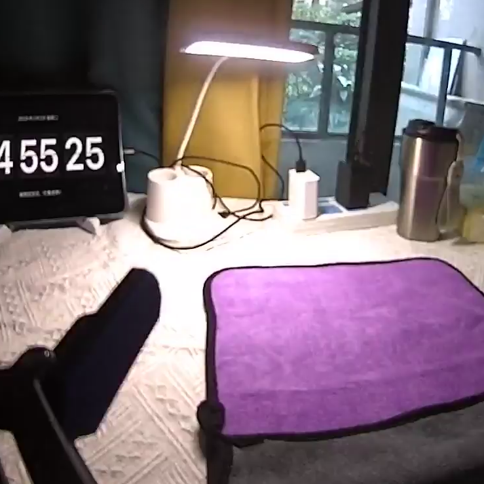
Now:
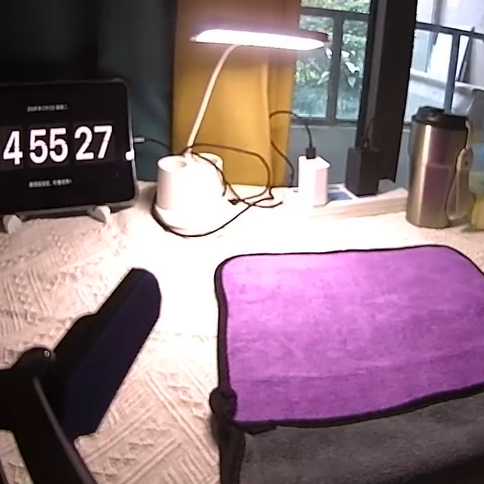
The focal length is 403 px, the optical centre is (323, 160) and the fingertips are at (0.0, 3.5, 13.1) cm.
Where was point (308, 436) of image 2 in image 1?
[295, 450]
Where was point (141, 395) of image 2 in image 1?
[128, 407]
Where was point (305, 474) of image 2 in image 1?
out of view
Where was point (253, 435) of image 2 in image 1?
[241, 448]
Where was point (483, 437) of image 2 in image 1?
[473, 450]
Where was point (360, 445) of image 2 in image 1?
[348, 459]
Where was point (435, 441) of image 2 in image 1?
[425, 454]
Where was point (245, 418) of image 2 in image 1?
[233, 431]
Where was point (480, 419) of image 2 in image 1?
[470, 433]
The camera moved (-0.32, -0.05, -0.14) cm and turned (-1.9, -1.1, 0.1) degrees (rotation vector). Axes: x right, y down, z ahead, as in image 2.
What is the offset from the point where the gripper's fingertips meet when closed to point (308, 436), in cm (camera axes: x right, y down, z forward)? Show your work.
Same point in image 1: (295, 450)
Lens distortion: too large to triangulate
Depth: about 21.6 cm
Right of the camera: about -1.0 cm
Down from the camera: about 17.9 cm
From the fingertips = (right, down, depth) - fingertips = (-1.0, 17.9, 21.6) - (0.0, 3.5, 13.1) = (-1.0, 14.4, 8.5) cm
Between the fingers? no
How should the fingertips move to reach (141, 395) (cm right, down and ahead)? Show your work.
Same point in image 1: (128, 407)
Lens distortion: too large to triangulate
Depth: about 23.4 cm
Right of the camera: about -13.3 cm
Down from the camera: about 17.1 cm
From the fingertips = (right, down, depth) - fingertips = (-13.3, 17.1, 23.4) - (0.0, 3.5, 13.1) = (-13.3, 13.6, 10.3) cm
Between the fingers? no
